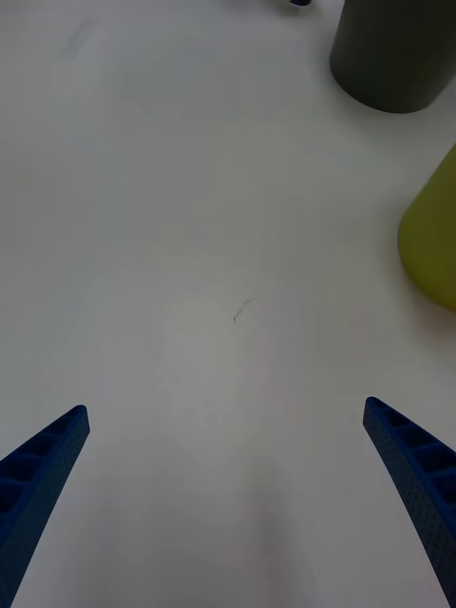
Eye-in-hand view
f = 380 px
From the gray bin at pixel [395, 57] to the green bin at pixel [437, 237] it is 242 millimetres.
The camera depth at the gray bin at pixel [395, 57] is 429 millimetres.
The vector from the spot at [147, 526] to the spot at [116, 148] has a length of 374 millimetres.
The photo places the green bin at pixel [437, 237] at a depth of 344 millimetres.
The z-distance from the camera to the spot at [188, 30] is 502 millimetres.
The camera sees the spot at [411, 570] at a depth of 296 millimetres.
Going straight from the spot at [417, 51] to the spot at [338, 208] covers 196 millimetres.
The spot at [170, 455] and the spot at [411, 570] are 214 millimetres apart.
